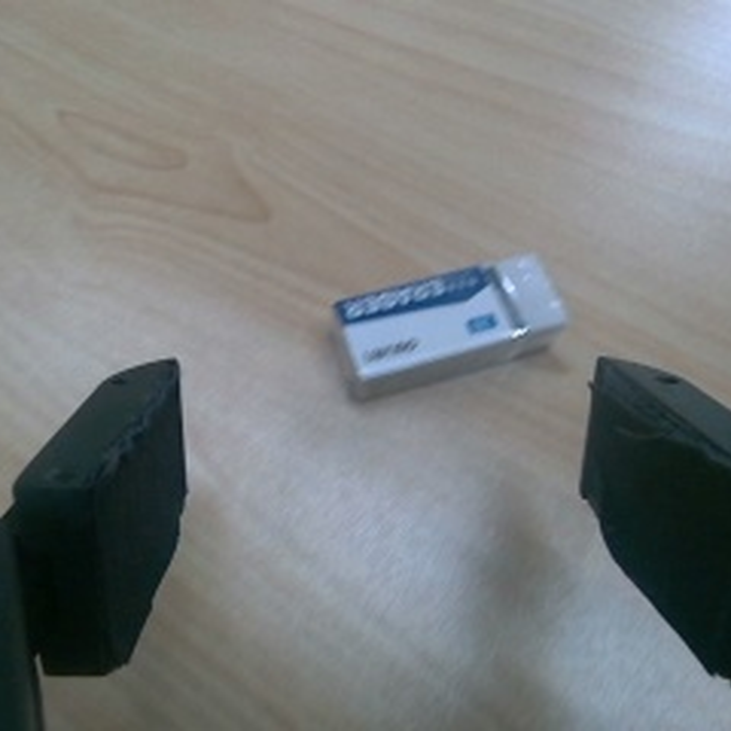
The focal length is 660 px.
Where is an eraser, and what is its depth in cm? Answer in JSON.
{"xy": [446, 324], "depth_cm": 12.7}
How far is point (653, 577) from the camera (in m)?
0.081
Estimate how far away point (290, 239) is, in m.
0.148
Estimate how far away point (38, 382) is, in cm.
13.1
